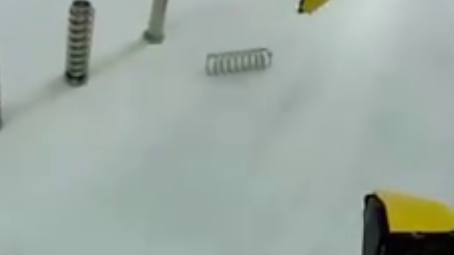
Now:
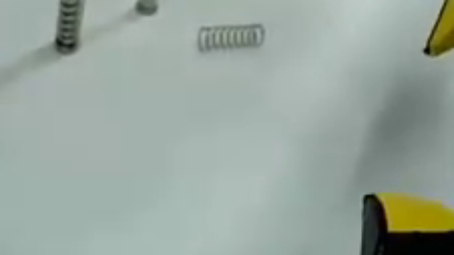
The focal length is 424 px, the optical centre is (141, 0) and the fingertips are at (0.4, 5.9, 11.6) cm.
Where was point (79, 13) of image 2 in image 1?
[87, 46]
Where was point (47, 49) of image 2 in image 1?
[57, 83]
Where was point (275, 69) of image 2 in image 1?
[283, 92]
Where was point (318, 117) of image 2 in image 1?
[326, 137]
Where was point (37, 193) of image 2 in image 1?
[50, 226]
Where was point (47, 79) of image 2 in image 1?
[57, 113]
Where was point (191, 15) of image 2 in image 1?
[198, 42]
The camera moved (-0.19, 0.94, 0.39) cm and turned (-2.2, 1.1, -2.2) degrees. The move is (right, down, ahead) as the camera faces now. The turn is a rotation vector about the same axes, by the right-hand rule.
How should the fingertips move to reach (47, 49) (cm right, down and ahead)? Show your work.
Same point in image 1: (57, 83)
Lens distortion: small
Without the rotation = (57, 83) rotated by (2.2, -1.1, 2.2) degrees = (46, 63)
Shift in y = 63 - 49 = 14 px
Pixels from centre = 63 - 0 = 63 px
Depth = (focal length * move down - pixels from centre * move ahead) / shift = (424 * 0.94 - 63 * 0.39) / 14 = (398.56 - 24.57) / 14 = 373.99 / 14 = 26.7 cm
Right of the camera = (x - centre x) * depth / focal length = (47 - 141) * 26.7 / 424 = -5.9 cm
Down from the camera = (y - centre y) * depth / focal length = (49 - 0) * 26.7 / 424 = 3.1 cm
Offset = (right, down, depth) - fingertips = (-5.9, 3.1, 26.7) - (0.4, 5.9, 11.6) = (-6.3, -2.8, 15.1) cm
Between the fingers? no
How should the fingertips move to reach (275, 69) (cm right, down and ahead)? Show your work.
Same point in image 1: (283, 92)
Lens distortion: too large to triangulate
Depth ~ 29.2 cm
Right of the camera ~ 9.7 cm
Down from the camera ~ 5.0 cm
Offset = (right, down, depth) - fingertips = (9.7, 5.0, 29.2) - (0.4, 5.9, 11.6) = (9.3, -0.9, 17.6) cm
Between the fingers? no
